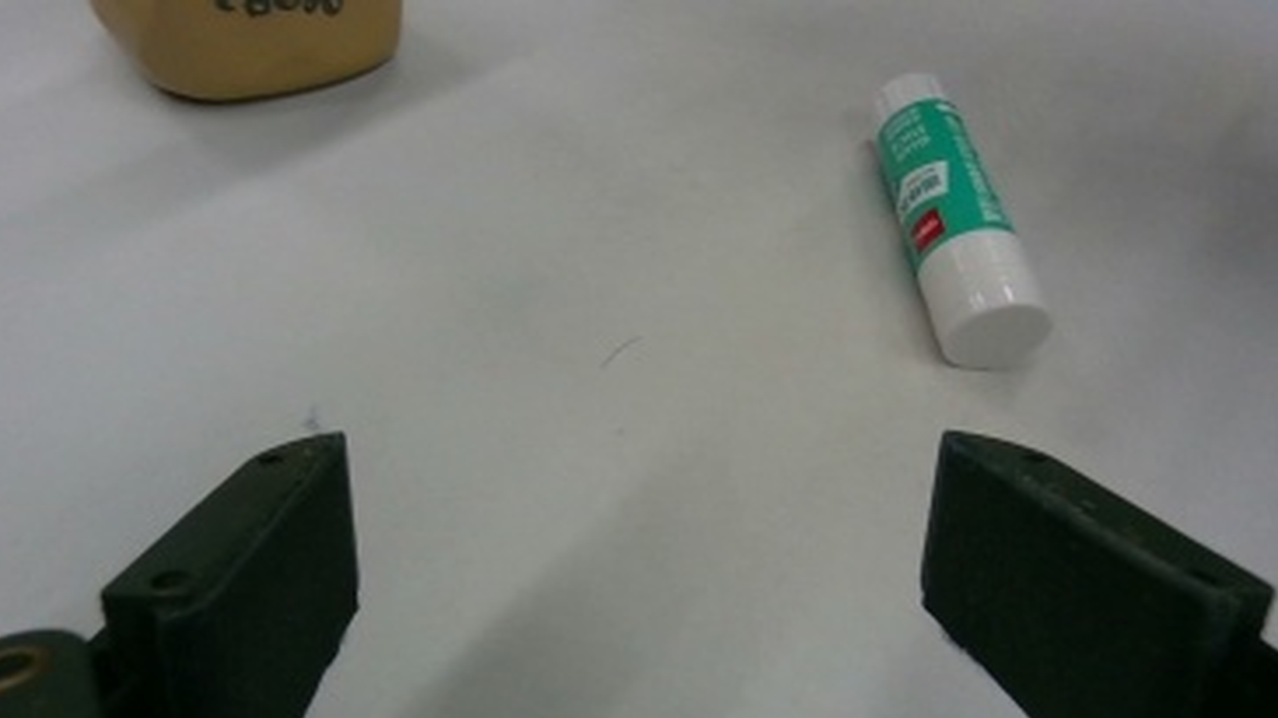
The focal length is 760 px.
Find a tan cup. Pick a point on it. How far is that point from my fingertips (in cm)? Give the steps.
Where the fingertips would meet: pixel (650, 464), depth ~ 11.2 cm
Tan cup: pixel (222, 50), depth ~ 20.0 cm
Ahead = object depth - fingertip depth = 20.0 - 11.2 = 8.8 cm
Right of the fingertips ~ -10.5 cm
Down from the fingertips ~ -10.5 cm
Total distance = sqrt(ahead**2 + right**2 + down**2) = sqrt(8.8**2 + (-10.5)**2 + (-10.5)**2) = 17.3 cm
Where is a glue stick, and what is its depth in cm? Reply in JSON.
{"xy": [964, 253], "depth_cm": 19.1}
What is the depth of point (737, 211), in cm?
22.3
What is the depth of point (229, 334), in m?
0.17
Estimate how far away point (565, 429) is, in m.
0.17
